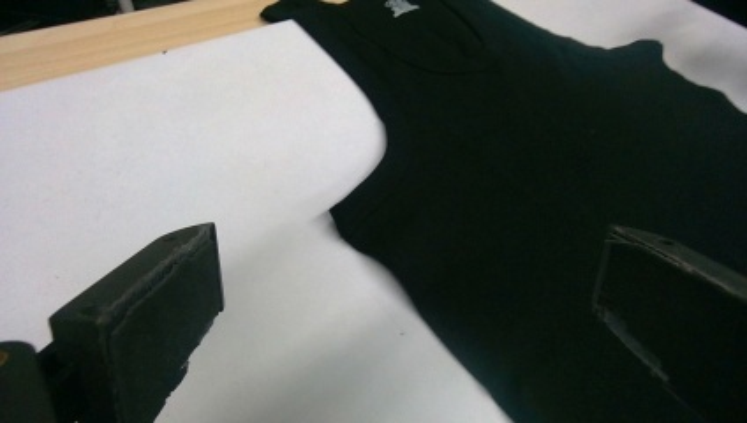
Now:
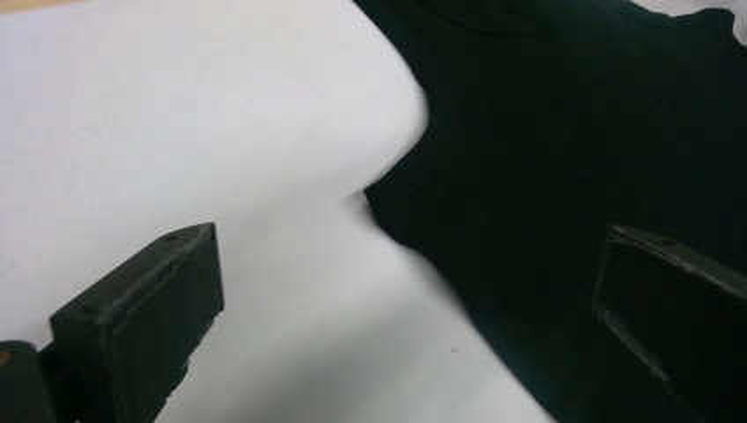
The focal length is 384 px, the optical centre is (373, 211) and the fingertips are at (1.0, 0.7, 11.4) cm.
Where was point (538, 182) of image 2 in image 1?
[478, 197]
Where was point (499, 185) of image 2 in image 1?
[444, 201]
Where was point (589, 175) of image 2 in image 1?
[524, 190]
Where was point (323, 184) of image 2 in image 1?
[297, 206]
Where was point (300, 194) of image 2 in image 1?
[278, 216]
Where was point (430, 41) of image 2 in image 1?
[391, 82]
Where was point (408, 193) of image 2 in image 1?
[366, 211]
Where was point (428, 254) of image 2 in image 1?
[382, 259]
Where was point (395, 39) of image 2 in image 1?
[362, 83]
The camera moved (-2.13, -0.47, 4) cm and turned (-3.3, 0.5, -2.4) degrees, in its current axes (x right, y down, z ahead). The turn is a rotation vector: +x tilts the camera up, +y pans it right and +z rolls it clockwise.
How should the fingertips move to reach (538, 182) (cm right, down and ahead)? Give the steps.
In image 1: (478, 197)
Lens distortion: small
Without the rotation = (478, 197) rotated by (3.3, -0.5, 2.4) degrees = (476, 179)
Disparity in x = 476 − 538 = -62 px
Pixels from centre = 476 − 373 = 103 px
Depth = (focal length × move right − pixels from centre × move ahead) / disparity = (384 × (-2.13) − 103 × 4) / (-62) = (-817.92 − 412) / (-62) = -1229.92 / (-62) = 19.8 cm
Right of the camera = (x − centre x) × depth / focal length = (538 − 373) × 19.8 / 384 = 8.5 cm
Down from the camera = (y − centre y) × depth / focal length = (182 − 211) × 19.8 / 384 = -1.5 cm
Offset = (right, down, depth) − fingertips = (8.5, -1.5, 19.8) − (1.0, 0.7, 11.4) = (7.5, -2.2, 8.4) cm
Between the fingers? no
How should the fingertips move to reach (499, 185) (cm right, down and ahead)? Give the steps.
In image 1: (444, 201)
Lens distortion: small
Without the rotation = (444, 201) rotated by (3.3, -0.5, 2.4) degrees = (442, 182)
Disparity in x = 442 − 499 = -57 px
Pixels from centre = 442 − 373 = 69 px
Depth = (focal length × move right − pixels from centre × move ahead) / disparity = (384 × (-2.13) − 69 × 4) / (-57) = (-817.92 − 276) / (-57) = -1093.92 / (-57) = 19.2 cm
Right of the camera = (x − centre x) × depth / focal length = (499 − 373) × 19.2 / 384 = 6.3 cm
Down from the camera = (y − centre y) × depth / focal length = (185 − 211) × 19.2 / 384 = -1.3 cm
Offset = (right, down, depth) − fingertips = (6.3, -1.3, 19.2) − (1.0, 0.7, 11.4) = (5.3, -2.0, 7.8) cm
Between the fingers? no
